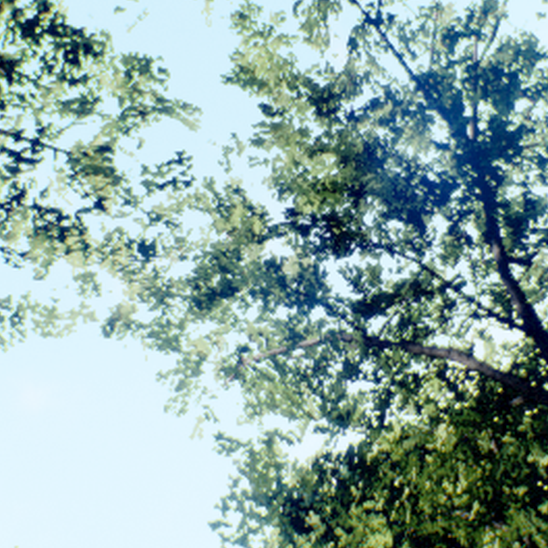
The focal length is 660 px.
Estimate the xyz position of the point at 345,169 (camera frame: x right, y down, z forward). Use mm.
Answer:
(2145, -3010, 18413)

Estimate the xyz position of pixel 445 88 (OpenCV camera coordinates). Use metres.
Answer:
(5.82, -6.24, 21.25)

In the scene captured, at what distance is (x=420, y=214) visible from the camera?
2050cm

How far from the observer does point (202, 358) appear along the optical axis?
2469 cm

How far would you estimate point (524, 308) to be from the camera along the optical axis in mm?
18608

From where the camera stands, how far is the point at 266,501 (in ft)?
145

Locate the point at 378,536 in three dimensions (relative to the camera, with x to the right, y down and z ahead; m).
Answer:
(5.43, 12.76, 32.94)

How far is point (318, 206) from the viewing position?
20.9m

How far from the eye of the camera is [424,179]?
19752 millimetres

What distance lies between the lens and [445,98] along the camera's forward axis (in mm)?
19586

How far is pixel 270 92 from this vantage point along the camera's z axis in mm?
18991

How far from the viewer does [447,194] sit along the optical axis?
18.6m
